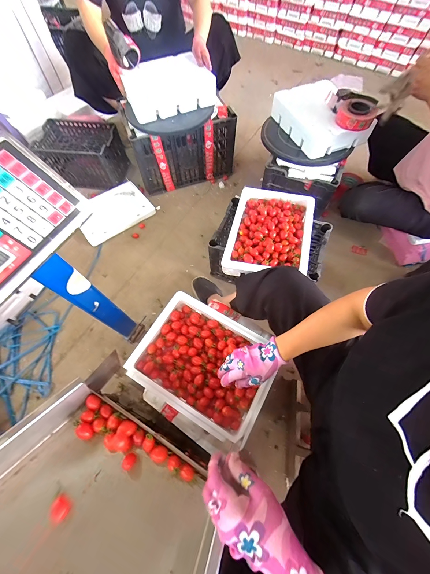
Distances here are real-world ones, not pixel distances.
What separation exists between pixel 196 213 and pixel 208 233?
14.9 cm

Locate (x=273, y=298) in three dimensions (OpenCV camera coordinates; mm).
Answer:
(133, 26, 518)

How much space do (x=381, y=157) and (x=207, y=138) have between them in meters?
0.796

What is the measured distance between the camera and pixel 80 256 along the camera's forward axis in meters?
1.026

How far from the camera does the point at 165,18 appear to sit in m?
0.973

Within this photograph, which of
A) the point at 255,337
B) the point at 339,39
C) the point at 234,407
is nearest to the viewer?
the point at 234,407

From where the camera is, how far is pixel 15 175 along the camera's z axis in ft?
1.057

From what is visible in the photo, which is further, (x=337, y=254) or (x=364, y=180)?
(x=364, y=180)

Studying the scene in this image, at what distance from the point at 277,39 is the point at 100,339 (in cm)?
234.7

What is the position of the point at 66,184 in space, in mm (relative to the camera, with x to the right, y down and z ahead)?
(-233, -160, 356)

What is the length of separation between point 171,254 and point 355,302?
80.4 centimetres

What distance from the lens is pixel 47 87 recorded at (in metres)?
1.419

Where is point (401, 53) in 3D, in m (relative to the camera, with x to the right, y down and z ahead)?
(1.227, -1.538, 1.494)

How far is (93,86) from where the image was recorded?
112.4 cm

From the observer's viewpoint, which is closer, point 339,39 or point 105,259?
point 105,259

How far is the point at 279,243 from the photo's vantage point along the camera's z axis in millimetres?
720

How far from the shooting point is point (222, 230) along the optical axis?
877 millimetres

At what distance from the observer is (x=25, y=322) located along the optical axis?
2.954ft

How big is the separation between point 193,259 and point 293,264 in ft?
1.570

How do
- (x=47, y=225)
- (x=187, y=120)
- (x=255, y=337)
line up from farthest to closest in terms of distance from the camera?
(x=187, y=120) → (x=255, y=337) → (x=47, y=225)

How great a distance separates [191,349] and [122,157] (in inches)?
44.75

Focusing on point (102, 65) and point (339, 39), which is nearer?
point (102, 65)

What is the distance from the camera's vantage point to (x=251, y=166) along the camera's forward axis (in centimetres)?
129.1
